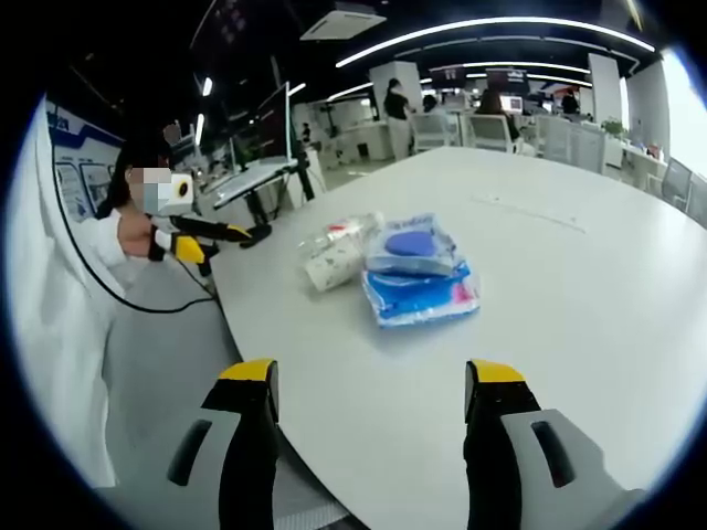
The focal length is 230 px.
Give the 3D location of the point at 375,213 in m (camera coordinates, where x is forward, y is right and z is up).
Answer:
(0.444, 0.017, 0.083)

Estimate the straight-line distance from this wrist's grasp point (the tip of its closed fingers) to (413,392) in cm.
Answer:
11.1

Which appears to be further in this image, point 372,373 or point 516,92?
point 516,92

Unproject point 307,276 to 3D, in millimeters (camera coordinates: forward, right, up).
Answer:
(395, -102, -34)

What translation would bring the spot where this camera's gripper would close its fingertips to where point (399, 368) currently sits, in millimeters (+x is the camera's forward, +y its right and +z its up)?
(98, 23, -62)

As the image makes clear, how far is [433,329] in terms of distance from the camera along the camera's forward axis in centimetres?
25.7

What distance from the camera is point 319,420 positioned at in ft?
0.619

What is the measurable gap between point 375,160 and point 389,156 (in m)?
0.359

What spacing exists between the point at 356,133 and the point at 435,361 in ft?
16.000

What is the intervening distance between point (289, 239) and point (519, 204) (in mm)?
550

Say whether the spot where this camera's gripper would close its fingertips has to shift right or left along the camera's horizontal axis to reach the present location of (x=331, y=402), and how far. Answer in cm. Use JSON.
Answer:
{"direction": "left", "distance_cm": 4.7}

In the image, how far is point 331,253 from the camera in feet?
1.082

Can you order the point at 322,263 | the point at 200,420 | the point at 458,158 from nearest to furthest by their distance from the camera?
1. the point at 200,420
2. the point at 322,263
3. the point at 458,158

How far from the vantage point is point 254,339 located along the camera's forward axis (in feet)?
0.965

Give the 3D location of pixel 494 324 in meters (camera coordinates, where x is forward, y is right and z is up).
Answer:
(0.238, 0.150, -0.079)

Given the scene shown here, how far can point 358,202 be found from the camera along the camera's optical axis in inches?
24.74

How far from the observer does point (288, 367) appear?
9.84 inches

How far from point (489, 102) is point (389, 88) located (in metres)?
1.772

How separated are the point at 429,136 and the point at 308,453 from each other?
3.140m

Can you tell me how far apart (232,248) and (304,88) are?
17.518 feet

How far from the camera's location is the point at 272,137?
2.094 feet

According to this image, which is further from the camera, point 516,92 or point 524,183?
point 516,92

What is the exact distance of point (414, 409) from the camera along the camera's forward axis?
18.3 cm

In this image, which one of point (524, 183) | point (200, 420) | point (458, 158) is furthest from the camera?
point (458, 158)

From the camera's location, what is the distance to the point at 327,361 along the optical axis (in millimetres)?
249

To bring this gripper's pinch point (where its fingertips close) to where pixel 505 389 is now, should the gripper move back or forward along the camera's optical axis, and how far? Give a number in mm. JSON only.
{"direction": "back", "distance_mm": 59}

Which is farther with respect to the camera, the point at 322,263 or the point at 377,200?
the point at 377,200
